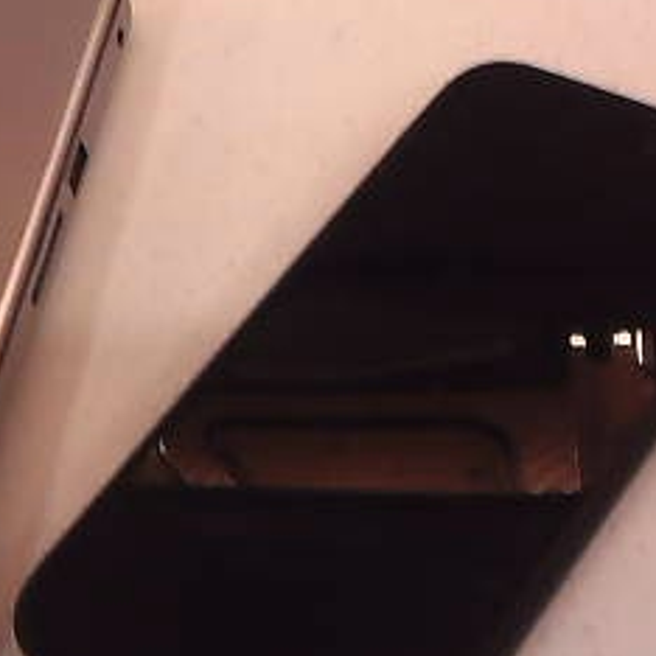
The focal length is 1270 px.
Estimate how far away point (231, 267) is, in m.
0.285
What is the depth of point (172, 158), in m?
0.310
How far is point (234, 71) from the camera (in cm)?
32.3
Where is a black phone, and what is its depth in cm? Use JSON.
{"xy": [295, 590], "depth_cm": 22.4}
